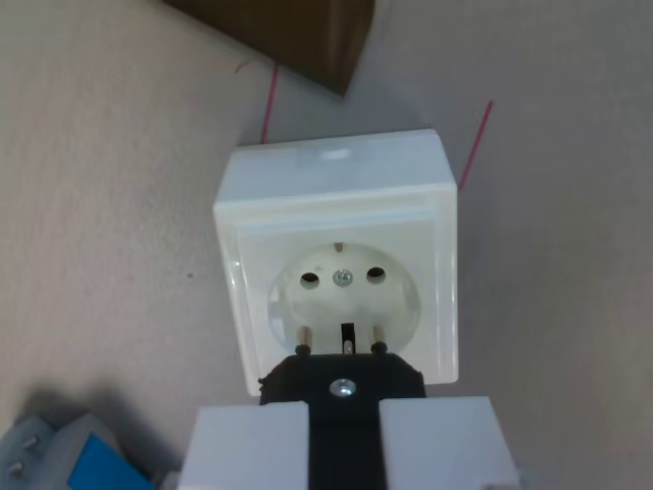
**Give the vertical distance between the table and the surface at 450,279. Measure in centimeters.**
Around 5.0 cm.

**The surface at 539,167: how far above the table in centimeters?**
Around 0.0 cm.

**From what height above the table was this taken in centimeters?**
Around 18.9 cm.

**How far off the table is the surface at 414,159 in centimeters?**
Around 2.9 cm.

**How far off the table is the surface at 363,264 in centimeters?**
Around 3.6 cm.

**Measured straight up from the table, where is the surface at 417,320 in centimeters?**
Around 5.0 cm.

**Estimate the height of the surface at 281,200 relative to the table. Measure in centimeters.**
Around 4.8 cm.

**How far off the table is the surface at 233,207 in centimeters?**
Around 4.8 cm.

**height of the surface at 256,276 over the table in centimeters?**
Around 5.0 cm.

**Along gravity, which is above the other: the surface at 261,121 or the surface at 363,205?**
The surface at 363,205.

